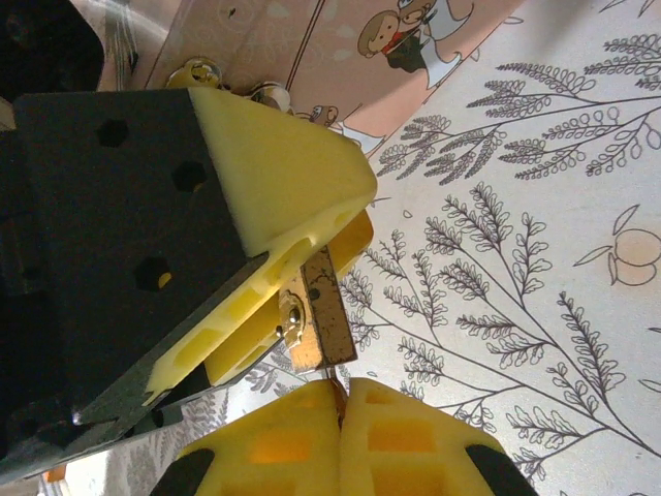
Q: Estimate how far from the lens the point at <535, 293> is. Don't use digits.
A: One hundred ten millimetres.
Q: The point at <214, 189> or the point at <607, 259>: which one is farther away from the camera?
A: The point at <607, 259>.
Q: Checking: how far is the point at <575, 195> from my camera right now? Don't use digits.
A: One hundred five millimetres.
